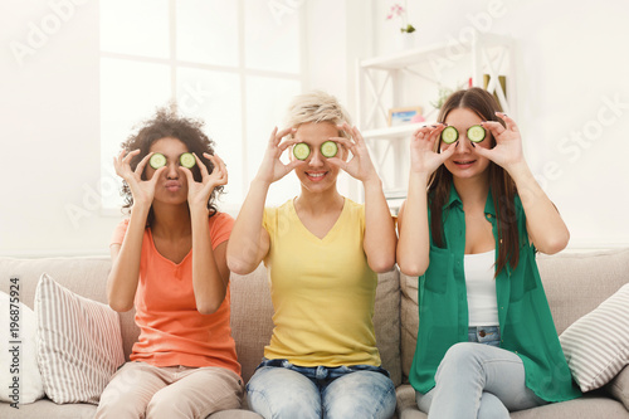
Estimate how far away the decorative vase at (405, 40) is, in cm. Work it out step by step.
Edges: (404, 32), (404, 50)
Actual size: about 12.8 cm
Size in the image = 50 - 32 = 18 px
Focal length: about 640 px
Depth = focal length * actual size / size in the image = 640 * 12.8 / 18 = 455.1 cm
